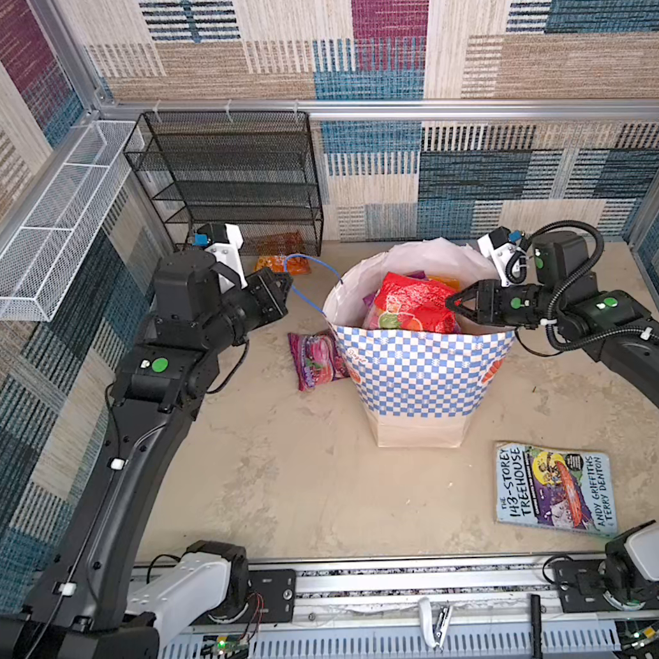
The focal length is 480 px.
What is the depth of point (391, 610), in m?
0.737
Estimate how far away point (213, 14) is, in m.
0.837
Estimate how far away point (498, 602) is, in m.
0.744
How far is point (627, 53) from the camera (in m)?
0.916
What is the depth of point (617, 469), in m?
0.875
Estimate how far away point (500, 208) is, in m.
1.222
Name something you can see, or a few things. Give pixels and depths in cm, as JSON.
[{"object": "purple Fox's candy bag", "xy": [318, 361], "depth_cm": 98.2}, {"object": "orange snack bag", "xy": [293, 265], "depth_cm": 117.0}, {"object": "treehouse children's book", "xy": [537, 485], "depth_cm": 83.1}, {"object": "black wire shelf rack", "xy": [255, 173], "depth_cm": 111.7}]
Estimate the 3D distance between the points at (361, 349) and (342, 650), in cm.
43.6
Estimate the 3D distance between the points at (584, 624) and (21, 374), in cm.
94.7
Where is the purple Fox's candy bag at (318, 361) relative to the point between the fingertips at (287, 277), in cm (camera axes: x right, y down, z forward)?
0.9, 16.2, 27.1
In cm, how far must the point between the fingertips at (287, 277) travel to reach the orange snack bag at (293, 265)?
46.8
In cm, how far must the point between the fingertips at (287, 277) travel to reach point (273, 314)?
11.0
